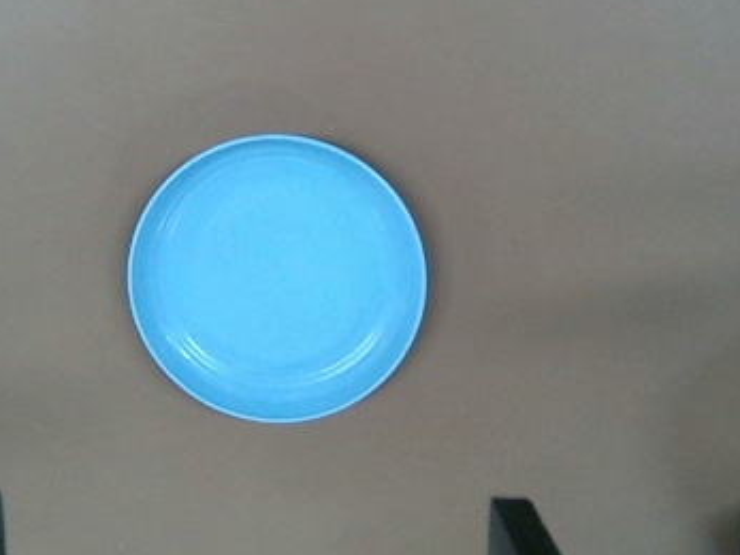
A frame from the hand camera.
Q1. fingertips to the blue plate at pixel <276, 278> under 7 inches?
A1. nope

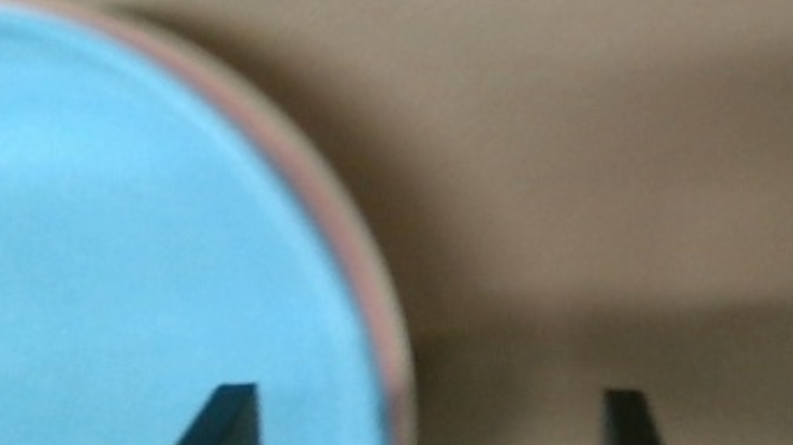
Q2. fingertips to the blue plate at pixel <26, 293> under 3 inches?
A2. nope

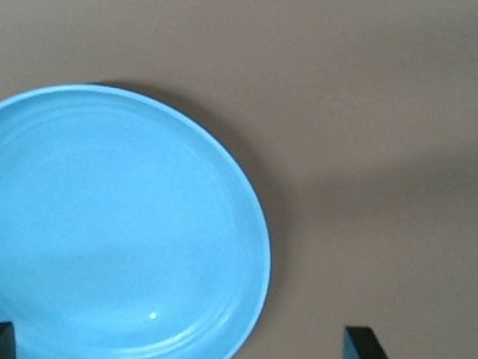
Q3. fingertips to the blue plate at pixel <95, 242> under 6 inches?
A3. nope

